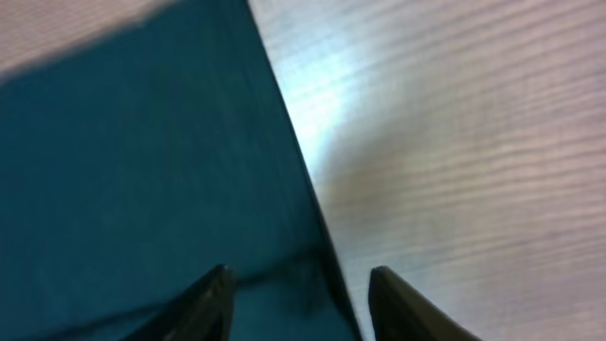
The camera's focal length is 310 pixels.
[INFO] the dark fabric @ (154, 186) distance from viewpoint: 9.5 inches
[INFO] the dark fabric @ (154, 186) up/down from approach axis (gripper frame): Down 1.6 inches
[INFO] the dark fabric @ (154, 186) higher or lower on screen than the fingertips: Higher
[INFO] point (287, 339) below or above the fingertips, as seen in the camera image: Below
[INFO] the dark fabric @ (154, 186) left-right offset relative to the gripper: Left 4.5 inches
